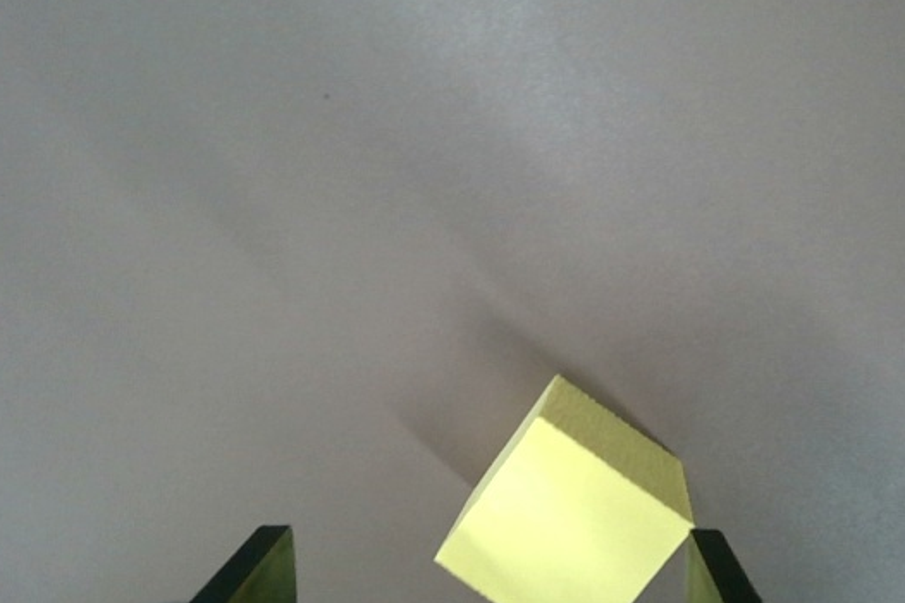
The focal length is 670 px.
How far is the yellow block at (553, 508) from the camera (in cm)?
21.3
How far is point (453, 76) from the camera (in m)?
0.258
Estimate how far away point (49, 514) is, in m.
0.309
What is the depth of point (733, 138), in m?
0.247
